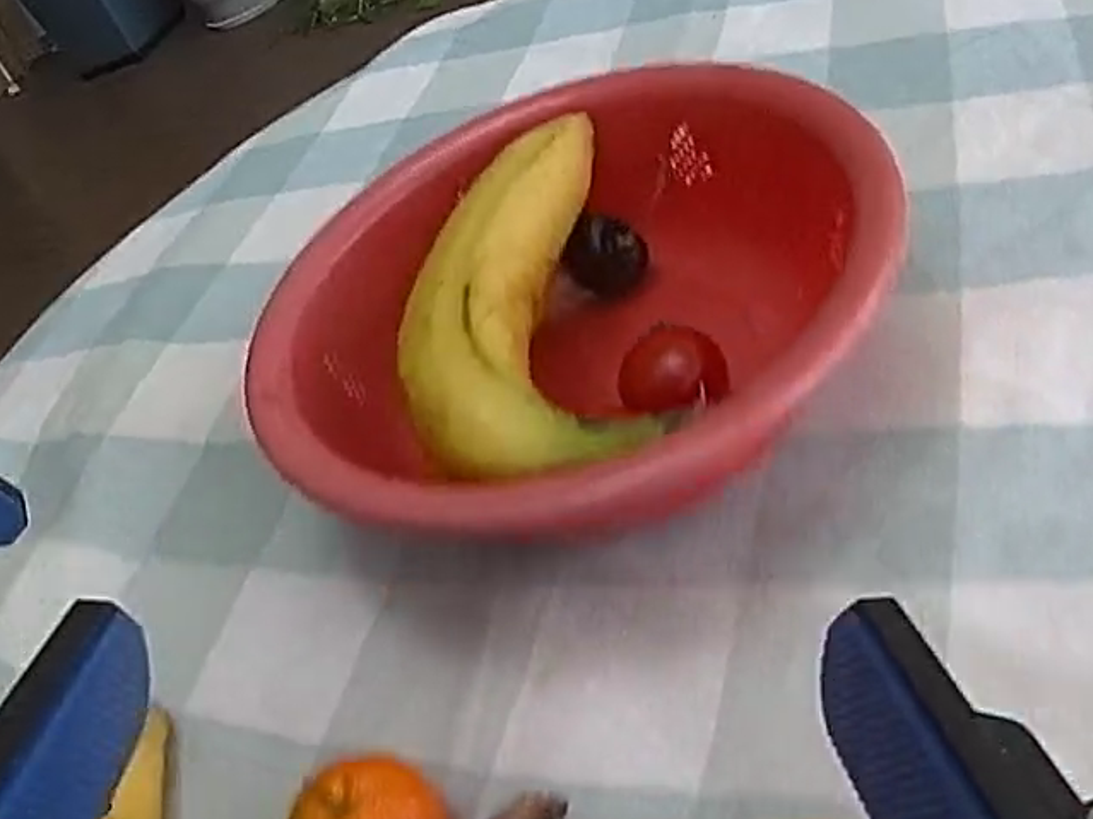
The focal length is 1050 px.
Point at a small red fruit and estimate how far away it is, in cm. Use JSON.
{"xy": [671, 368], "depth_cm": 28.8}
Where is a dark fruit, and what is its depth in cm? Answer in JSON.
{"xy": [608, 253], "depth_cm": 35.0}
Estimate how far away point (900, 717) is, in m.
0.094
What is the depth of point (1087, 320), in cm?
26.6
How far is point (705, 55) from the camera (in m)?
0.458
